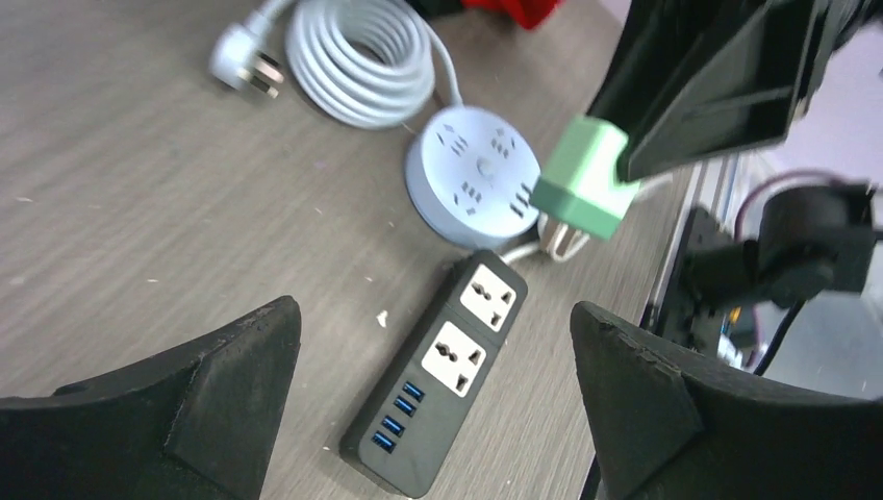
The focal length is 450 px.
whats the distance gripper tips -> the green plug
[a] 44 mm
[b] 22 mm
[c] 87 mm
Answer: [c] 87 mm
